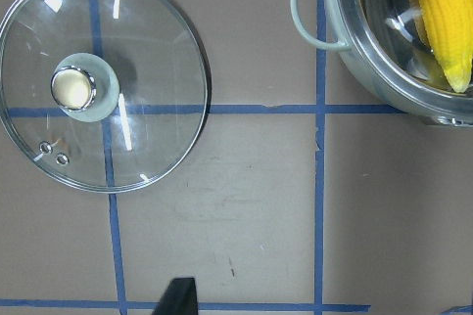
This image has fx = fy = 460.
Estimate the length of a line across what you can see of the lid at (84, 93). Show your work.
Physical size ≈ 23.5 cm
Edge pixels: (25, 153), (173, 6)
Size in the image = sqrt((173 - 25)^2 + (153 - 6)^2) = 209 px
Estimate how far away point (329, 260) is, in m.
0.532
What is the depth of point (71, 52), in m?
0.491
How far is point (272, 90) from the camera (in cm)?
49.3
